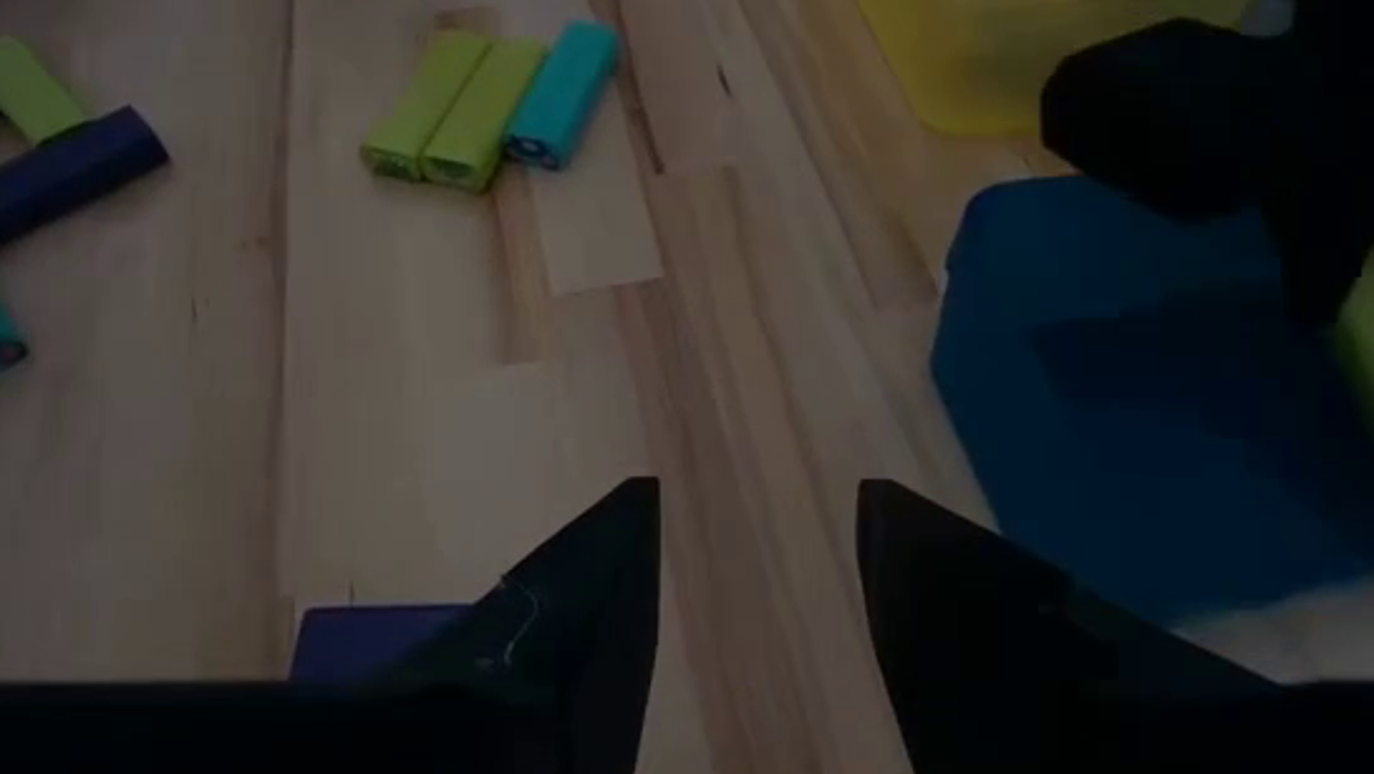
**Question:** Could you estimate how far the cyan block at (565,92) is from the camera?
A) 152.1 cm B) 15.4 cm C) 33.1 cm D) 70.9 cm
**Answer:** C

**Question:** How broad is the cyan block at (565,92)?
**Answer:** 2.6 cm.

